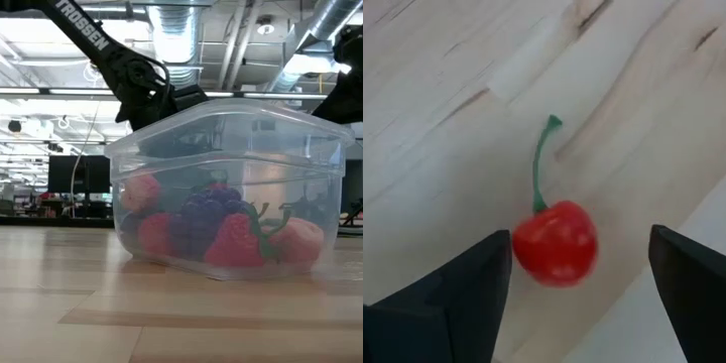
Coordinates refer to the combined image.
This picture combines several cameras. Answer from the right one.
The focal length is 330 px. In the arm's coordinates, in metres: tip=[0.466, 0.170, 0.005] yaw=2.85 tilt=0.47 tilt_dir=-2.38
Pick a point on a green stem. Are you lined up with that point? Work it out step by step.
Green stem: at (536, 175)
Spot straight below the gripper: (578, 241)
Gap right in the image ≈ -0.014 m
Gap up in the image ≈ 0.022 m
Image right, in the arm's axes = (cos(yaw), sin(yaw)) = (cos(2.85), sin(2.85)) = (-0.958, 0.287)
Image up, in the arm's axes = (-sin(yaw), cos(yaw)) = (-0.287, -0.958)
Move = gap right × image right + gap up × image up = -0.014 × (-0.958, 0.287) + 0.022 × (-0.287, -0.958) = (0.007, -0.025) m
Target = tip + move = (0.466, 0.170) + (0.007, -0.025) = (0.473, 0.145) m
Length of the move = √(0.007² + (-0.025)²) = 0.026 m
Lined up (within 0.02 m)? 0.026 ≥ 0.02, so no
